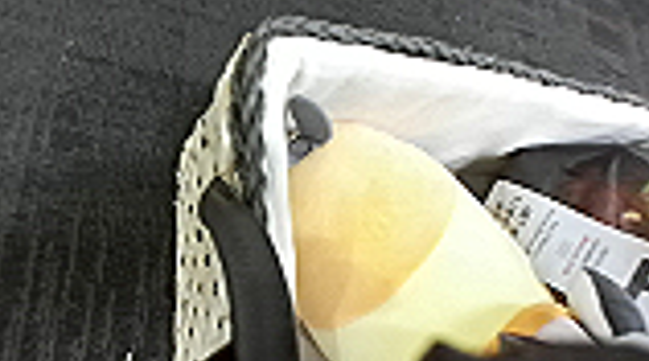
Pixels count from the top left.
the camera and the point at (338, 260) more than 13 cm apart? yep
camera to the point at (117, 75) distance pls
Answer in centimeters. A rough figure will do. Tell me briefly. From where the picture was taken, the point at (117, 75) is about 28 cm away.
At what distance from the camera does the point at (605, 141) appear, in centimeters? A rough figure will do. Tell me briefly. The point at (605, 141) is at a depth of 31 cm.
How far are the point at (605, 141) and the point at (494, 268) from each other, in centimeters? A rough figure will do. Tell me briefly. As the crow flies, the point at (605, 141) to the point at (494, 268) is 19 cm.
distance the point at (338, 260) and the point at (273, 162)
Answer in centimeters. A rough figure will do. Tell me briefly. The point at (273, 162) lies at a distance from the point at (338, 260) of about 9 cm.
From where the camera sits, does the point at (273, 162) lie nearer than the point at (544, 59)? yep
